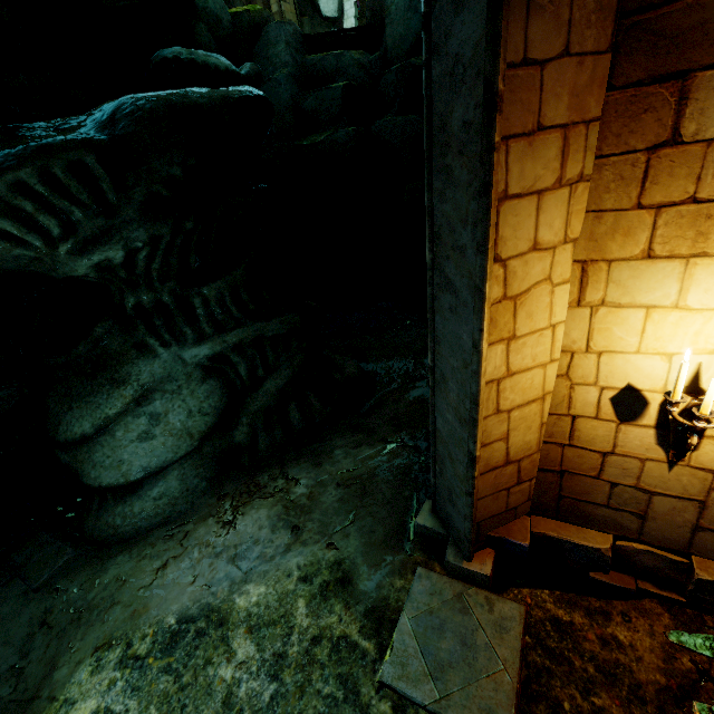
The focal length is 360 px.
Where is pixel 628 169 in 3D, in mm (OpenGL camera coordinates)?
(1702, 1178, -2236)

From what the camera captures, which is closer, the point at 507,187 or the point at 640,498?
the point at 507,187

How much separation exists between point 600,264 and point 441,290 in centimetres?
112

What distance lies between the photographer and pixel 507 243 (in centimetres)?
237

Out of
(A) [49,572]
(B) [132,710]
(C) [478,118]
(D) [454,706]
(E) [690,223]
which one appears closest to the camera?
(C) [478,118]

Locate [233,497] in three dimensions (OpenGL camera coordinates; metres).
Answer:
(-1.85, -2.10, -5.34)

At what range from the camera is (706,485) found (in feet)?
9.43

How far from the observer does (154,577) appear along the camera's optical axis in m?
4.50

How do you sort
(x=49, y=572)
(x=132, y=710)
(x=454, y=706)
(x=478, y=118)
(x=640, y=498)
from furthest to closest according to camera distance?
(x=49, y=572)
(x=132, y=710)
(x=640, y=498)
(x=454, y=706)
(x=478, y=118)

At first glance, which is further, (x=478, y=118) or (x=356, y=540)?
(x=356, y=540)

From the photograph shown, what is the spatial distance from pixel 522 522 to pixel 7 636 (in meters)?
6.33

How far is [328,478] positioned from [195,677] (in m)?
2.58

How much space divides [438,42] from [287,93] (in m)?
9.79

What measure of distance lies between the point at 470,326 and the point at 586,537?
8.45 ft

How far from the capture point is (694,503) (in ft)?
9.78

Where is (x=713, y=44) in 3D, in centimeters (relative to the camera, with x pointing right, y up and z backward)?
(186, 163, -187)

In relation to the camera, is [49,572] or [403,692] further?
[49,572]

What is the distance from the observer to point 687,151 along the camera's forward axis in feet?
6.83

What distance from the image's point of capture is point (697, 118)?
2.01 meters

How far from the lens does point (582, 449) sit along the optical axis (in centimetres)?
321

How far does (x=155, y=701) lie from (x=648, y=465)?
4990 millimetres

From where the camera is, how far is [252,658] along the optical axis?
355cm

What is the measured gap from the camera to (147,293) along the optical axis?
5.12 meters
